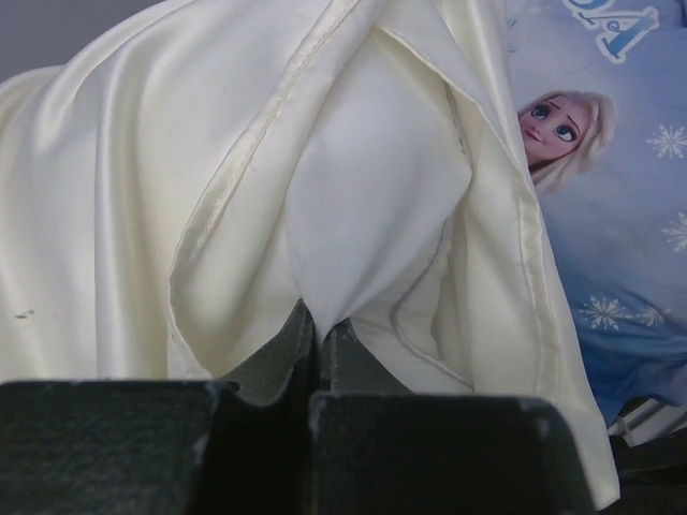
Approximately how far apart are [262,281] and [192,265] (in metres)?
0.02

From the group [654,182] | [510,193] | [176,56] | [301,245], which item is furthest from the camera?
[654,182]

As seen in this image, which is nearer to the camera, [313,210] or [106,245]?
[313,210]

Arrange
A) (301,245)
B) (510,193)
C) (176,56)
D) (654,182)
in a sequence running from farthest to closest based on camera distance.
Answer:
(654,182) → (176,56) → (510,193) → (301,245)

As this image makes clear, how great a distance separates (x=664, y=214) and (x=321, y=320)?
0.42m

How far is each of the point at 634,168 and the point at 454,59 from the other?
1.125 feet

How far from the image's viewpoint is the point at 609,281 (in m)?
0.42

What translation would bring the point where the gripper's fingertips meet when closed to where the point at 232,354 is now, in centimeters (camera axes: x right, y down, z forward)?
(-3.4, 1.7, 0.3)

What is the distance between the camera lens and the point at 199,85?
0.560 ft

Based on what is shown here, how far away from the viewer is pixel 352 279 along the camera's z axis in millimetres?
131

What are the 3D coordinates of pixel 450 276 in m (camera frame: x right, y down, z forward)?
(0.044, 0.007, 0.171)

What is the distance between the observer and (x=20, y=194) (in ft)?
0.64

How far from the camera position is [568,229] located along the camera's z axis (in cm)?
43.4

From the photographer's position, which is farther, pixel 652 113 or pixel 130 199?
pixel 652 113

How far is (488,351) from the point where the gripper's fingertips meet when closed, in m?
0.07

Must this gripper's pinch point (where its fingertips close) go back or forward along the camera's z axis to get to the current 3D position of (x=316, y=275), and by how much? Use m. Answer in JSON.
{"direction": "back", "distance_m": 0.020}

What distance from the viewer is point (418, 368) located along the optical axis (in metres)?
0.15

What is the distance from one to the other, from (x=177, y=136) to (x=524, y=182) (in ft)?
0.45

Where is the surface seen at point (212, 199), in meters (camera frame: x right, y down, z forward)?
(-0.044, -0.021, 0.141)

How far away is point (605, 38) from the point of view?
423 millimetres

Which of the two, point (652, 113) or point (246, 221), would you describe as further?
point (652, 113)

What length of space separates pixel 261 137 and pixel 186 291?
58mm

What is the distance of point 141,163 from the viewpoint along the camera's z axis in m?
0.17

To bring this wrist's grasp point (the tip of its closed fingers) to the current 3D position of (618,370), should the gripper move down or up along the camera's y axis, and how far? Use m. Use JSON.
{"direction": "down", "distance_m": 0.106}

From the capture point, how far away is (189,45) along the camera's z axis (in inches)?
6.90

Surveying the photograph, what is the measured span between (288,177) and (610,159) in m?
0.40

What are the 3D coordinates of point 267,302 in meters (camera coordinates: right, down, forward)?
(-0.026, 0.015, 0.147)
